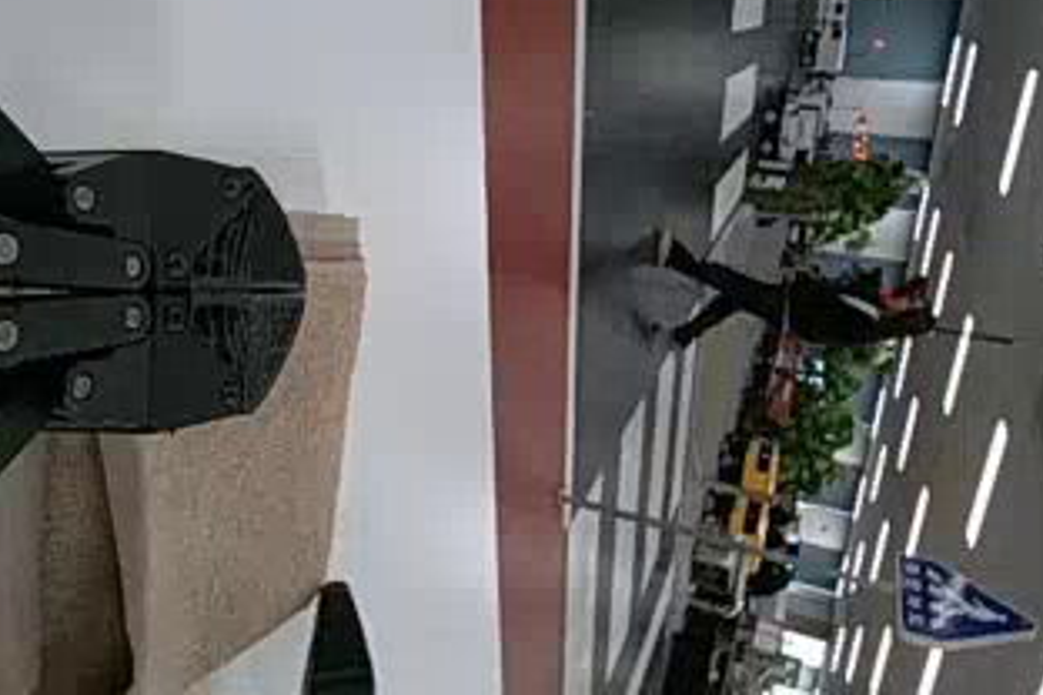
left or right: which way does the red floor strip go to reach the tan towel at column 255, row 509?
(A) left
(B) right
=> (A)
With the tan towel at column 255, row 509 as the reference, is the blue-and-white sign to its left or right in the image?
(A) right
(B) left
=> (A)
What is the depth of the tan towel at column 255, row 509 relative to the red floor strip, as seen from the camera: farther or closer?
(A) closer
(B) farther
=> (A)
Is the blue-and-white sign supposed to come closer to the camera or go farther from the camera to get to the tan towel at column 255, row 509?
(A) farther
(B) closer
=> (B)
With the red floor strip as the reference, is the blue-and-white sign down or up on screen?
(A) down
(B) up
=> (A)
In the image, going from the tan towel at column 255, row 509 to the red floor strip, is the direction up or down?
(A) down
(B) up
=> (B)
